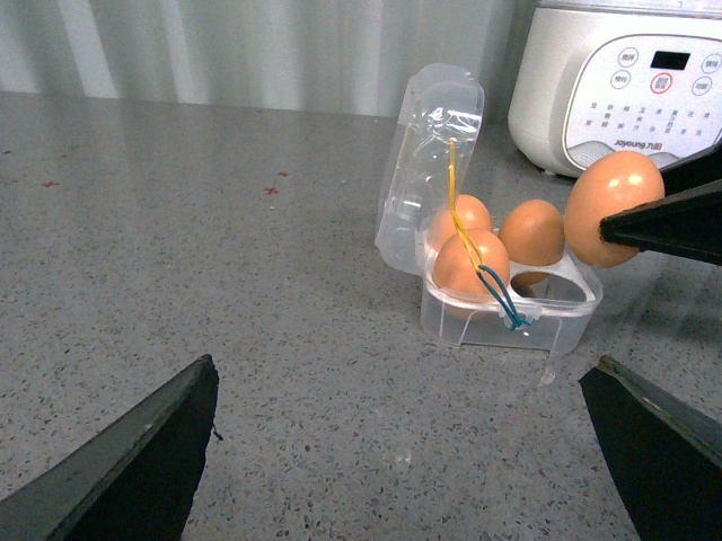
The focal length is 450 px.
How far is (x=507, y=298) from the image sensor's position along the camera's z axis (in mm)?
231

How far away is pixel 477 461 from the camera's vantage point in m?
0.192

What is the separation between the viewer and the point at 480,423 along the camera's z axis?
0.210m

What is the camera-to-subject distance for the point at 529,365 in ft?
0.804

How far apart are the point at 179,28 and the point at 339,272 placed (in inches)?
22.93

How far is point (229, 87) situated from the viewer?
71.8 centimetres

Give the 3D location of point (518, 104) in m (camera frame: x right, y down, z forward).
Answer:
(0.187, -0.205, 0.530)

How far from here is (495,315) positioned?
0.784ft

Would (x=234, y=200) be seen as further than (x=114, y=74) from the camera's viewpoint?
No

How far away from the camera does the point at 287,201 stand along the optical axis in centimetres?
41.7

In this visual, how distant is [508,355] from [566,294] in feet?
0.162

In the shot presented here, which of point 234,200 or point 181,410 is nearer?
point 181,410

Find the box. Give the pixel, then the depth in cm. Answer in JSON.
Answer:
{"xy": [505, 321], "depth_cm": 23.8}

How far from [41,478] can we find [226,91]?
2.472ft

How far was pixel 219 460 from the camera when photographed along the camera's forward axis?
187 millimetres

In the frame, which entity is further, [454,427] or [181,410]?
[454,427]

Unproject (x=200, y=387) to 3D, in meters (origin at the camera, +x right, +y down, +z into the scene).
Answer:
(-0.032, 0.022, 0.089)

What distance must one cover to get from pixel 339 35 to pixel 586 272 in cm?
56.8

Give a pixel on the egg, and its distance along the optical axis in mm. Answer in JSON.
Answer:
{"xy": [615, 209], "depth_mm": 210}
